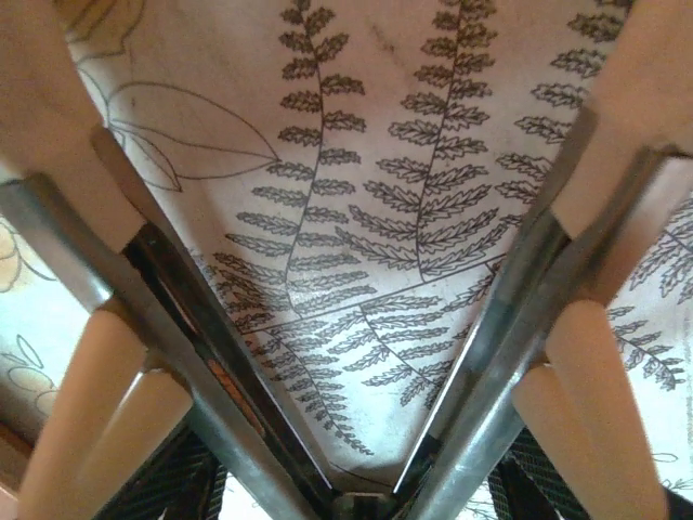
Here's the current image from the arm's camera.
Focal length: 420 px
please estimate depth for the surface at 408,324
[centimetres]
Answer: Around 8.3 centimetres
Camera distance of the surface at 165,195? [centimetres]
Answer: Around 6.9 centimetres
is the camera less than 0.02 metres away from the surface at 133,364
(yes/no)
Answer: No
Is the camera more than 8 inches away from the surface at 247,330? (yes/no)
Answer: No
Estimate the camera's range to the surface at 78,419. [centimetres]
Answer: Around 5.3 centimetres
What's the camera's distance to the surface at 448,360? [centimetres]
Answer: Around 8.8 centimetres
